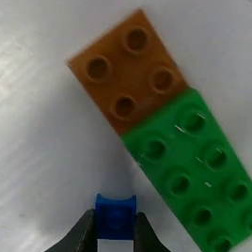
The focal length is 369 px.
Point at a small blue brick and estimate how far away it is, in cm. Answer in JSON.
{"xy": [115, 212], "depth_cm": 14.2}
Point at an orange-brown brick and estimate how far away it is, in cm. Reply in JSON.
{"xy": [130, 71], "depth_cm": 12.5}
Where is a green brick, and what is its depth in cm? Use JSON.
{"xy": [202, 182], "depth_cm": 13.4}
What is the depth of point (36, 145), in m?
0.138
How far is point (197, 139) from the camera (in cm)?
12.8
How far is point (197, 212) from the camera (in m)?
0.137
